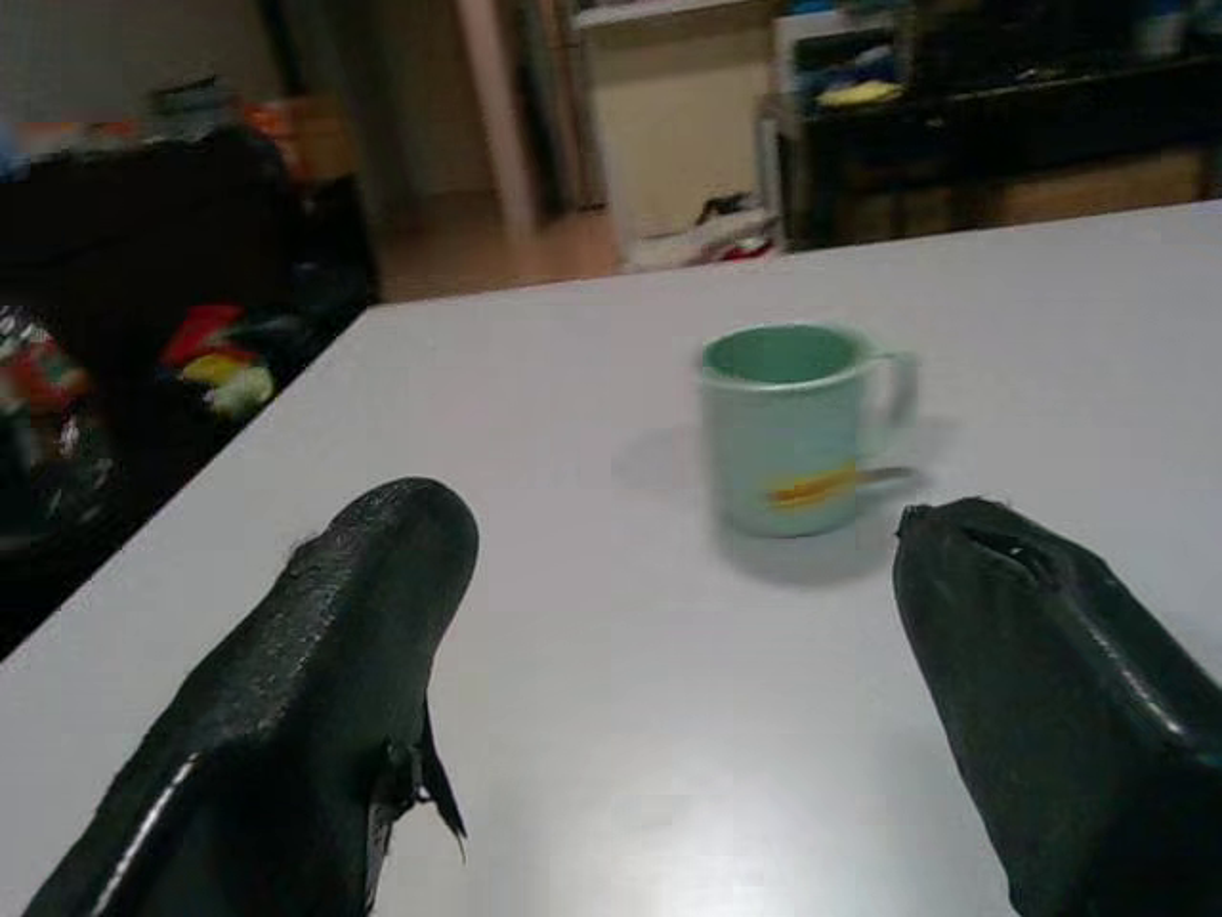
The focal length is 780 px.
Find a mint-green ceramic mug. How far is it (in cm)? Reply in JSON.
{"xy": [791, 434], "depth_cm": 32.6}
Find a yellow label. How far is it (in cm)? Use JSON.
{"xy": [808, 491], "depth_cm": 34.4}
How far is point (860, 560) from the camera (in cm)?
34.3
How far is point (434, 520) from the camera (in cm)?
9.1
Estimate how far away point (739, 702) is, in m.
0.285
